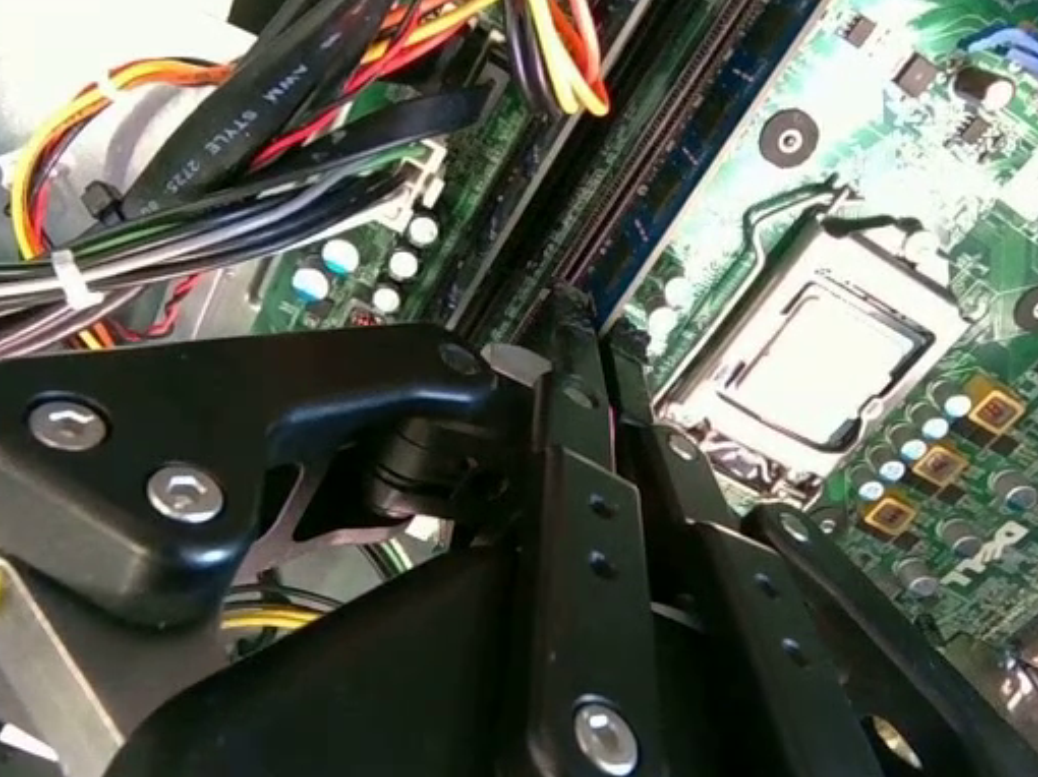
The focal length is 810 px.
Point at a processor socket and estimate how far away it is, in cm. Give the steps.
Pixel: (845, 326)
Opposite edges: (745, 453), (916, 228)
Apparent size = sqrt((916 - 745)**2 + (453 - 228)**2) = 283 px
Physical size ~ 6.3 cm
Distance = focal length * physical size / apparent size = 810 * 6.3 / 283 = 18.0 cm
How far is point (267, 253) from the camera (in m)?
0.119
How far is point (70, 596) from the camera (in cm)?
6.8
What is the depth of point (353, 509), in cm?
11.2
